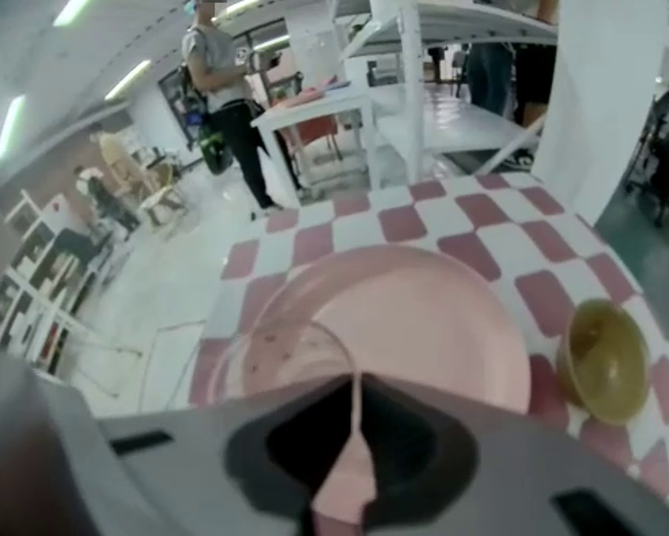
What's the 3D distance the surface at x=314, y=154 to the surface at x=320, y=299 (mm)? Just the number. 2621
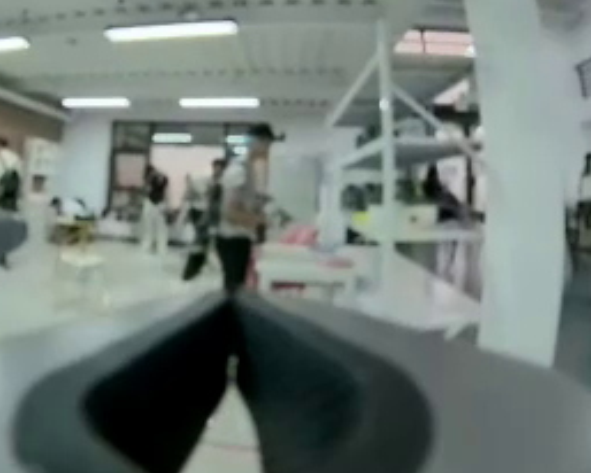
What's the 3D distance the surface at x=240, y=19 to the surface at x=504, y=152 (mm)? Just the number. 2419
